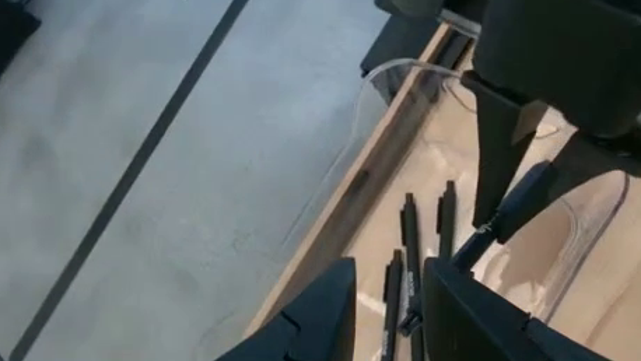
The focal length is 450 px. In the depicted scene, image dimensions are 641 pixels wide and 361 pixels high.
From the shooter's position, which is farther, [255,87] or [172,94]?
[172,94]

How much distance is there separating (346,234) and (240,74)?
1.363 metres

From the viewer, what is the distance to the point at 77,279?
5.479 ft

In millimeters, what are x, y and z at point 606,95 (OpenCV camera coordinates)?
(80, -24, 122)

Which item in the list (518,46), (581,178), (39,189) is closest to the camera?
(518,46)

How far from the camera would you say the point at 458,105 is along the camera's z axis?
15.22 inches

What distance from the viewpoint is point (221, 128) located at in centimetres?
160.2

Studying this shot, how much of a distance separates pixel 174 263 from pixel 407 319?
4.255ft

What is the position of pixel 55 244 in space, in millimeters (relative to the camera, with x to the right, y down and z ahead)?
(-1013, 246, 1783)

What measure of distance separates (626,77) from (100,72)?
7.148 ft

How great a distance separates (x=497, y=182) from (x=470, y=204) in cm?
14.8

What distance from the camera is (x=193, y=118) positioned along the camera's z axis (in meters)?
1.680

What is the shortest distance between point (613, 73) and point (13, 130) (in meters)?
2.493

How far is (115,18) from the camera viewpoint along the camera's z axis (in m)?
2.074

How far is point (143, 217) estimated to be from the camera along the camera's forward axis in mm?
1626

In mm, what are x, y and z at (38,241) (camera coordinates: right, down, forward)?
(-1103, 241, 1829)

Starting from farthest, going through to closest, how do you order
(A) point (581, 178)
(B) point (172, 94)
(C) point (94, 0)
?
1. (C) point (94, 0)
2. (B) point (172, 94)
3. (A) point (581, 178)

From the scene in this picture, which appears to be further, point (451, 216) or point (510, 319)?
point (451, 216)

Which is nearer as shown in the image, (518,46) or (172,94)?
(518,46)

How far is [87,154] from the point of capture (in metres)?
1.868

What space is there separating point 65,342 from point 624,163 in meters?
1.845

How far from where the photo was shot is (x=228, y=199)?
1.489m

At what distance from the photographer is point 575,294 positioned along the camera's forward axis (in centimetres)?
30.4
